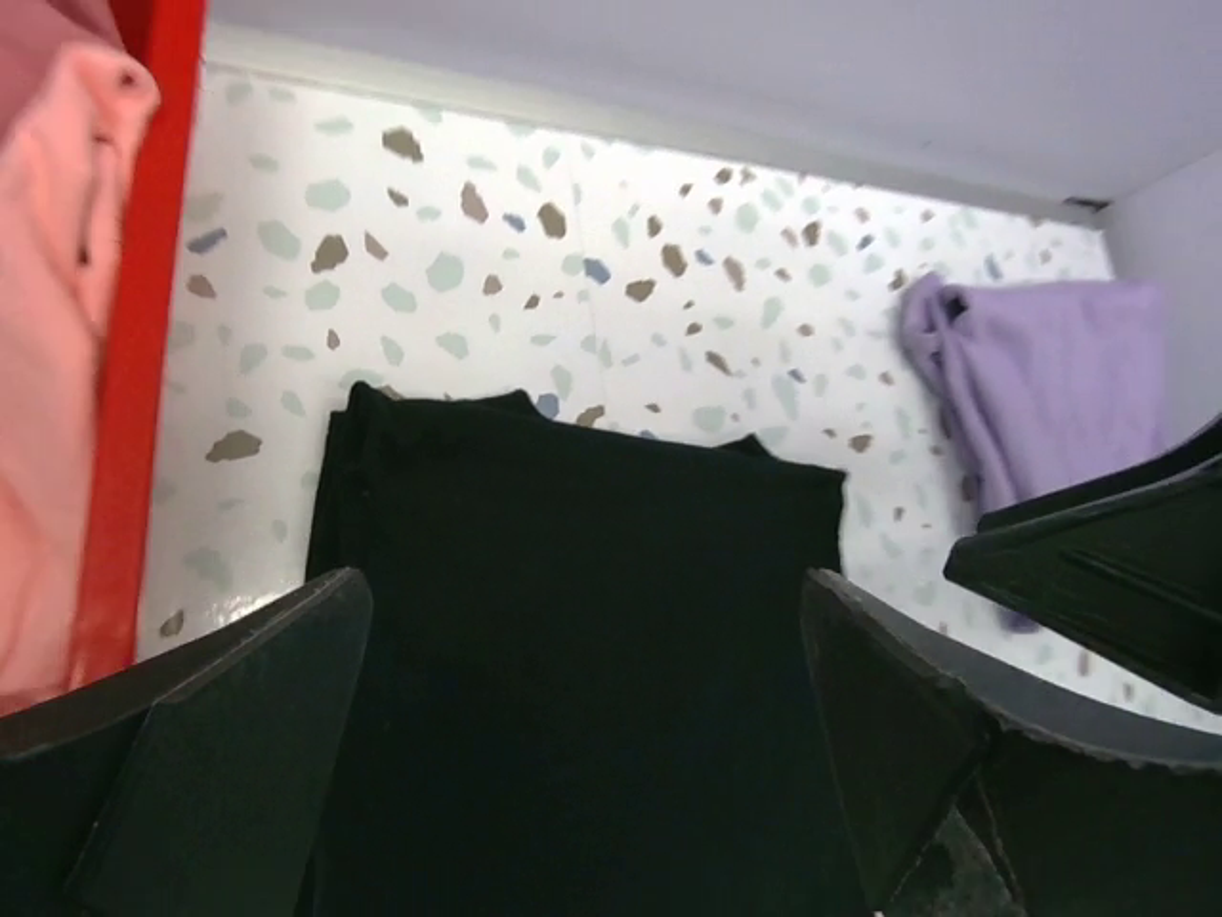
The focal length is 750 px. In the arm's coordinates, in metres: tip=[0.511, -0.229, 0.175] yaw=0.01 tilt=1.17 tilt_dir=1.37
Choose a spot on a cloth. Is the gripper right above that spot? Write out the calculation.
Cloth: at (69, 151)
Going straight down, the gripper lands at: (412, 630)
Error right in the image ≈ -0.118 m
Error up in the image ≈ 0.119 m
Image right, in the arm's axes = (cos(yaw), sin(yaw)) = (cos(0.01), sin(0.01)) = (1.000, 0.010)
Image up, in the arm's axes = (-sin(yaw), cos(yaw)) = (-0.010, 1.000)
Move = error right × image right + error up × image up = -0.118 × (1.000, 0.010) + 0.119 × (-0.010, 1.000) = (-0.119, 0.118) m
Target = tip + move = (0.511, -0.229) + (-0.119, 0.118) = (0.392, -0.111) m
Length of the move = √((-0.119)² + 0.118²) = 0.168 m
Lined up (within 0.02 m)? 0.168 ≥ 0.02, so no
